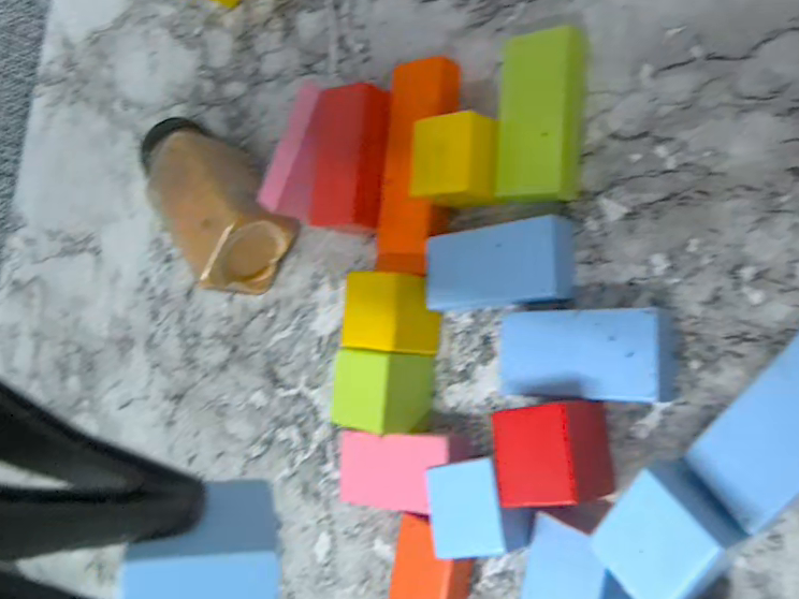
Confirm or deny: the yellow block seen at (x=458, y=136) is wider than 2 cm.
Yes.
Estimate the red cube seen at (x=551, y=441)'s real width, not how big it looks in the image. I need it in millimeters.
Just about 39 mm.
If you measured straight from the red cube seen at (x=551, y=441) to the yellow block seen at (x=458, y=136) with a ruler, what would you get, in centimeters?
Best guess: 11.4 cm.
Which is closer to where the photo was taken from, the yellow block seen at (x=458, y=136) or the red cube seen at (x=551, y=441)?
Closer: the red cube
